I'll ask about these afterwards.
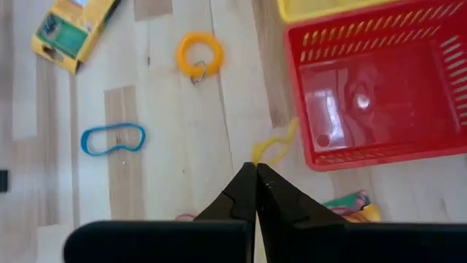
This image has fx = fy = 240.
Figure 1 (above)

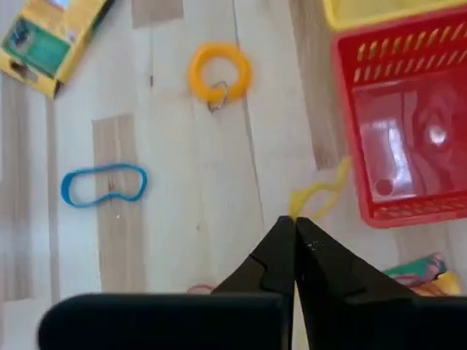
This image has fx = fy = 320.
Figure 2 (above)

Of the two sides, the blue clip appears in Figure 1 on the left.
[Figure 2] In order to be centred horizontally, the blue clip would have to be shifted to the right.
